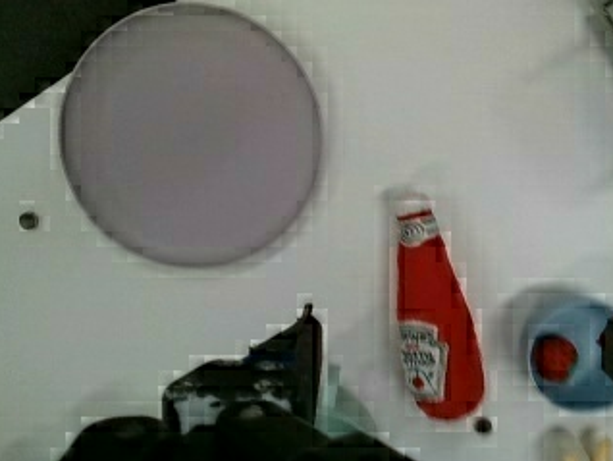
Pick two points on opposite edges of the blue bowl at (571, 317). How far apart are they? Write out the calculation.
Actual span ≈ 10.4 cm
Opposite edges: (571, 407), (576, 298)
Apparent span = √((576 − 571)² + (407 − 298)²) = 109 px
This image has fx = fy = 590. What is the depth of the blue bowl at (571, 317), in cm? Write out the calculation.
Depth = focal length × actual span / apparent span = 590 × 10.4 / 109 = 56.3 cm
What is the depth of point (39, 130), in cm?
56.3
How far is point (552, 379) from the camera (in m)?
0.569
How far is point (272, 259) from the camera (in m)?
0.574
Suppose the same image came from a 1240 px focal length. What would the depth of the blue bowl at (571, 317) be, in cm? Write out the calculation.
Depth = focal length × actual span / apparent span = 1240 × 10.4 / 109 = 118.3 cm
